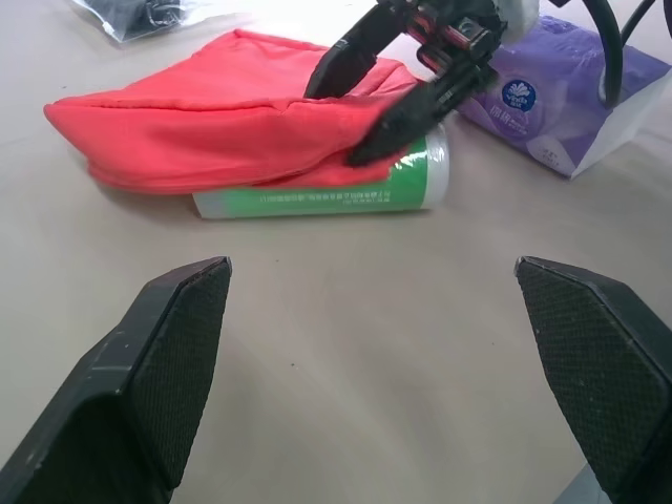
Operator: The green cylindrical bottle at (316, 195) and the point at (84, 19): which of them is farther from the lens?
Robot: The point at (84, 19)
